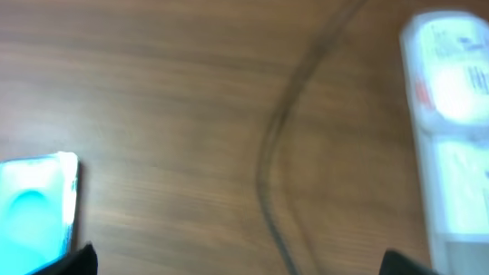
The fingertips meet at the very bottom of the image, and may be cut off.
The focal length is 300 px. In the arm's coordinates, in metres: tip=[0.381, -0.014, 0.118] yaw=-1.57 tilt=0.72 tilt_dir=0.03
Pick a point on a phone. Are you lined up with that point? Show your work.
Phone: pixel (28, 225)
Spot straight below the gripper: (243, 252)
Offset right in the image: about -0.164 m
Offset up in the image: about 0.019 m
Image right, in the arm's axes = (cos(yaw), sin(yaw)) = (cos(-1.57), sin(-1.57)) = (0.001, -1.000)
Image up, in the arm's axes = (-sin(yaw), cos(yaw)) = (1.000, 0.001)
Move = offset right * image right + offset up * image up = -0.164 * (0.001, -1.000) + 0.019 * (1.000, 0.001) = (0.019, 0.164) m
Goal = tip + move = (0.381, -0.014) + (0.019, 0.164) = (0.400, 0.150) m
Distance to move = sqrt(0.019^2 + 0.164^2) = 0.165 m
Lined up (within 0.02 m)? 0.165 >= 0.02, so no
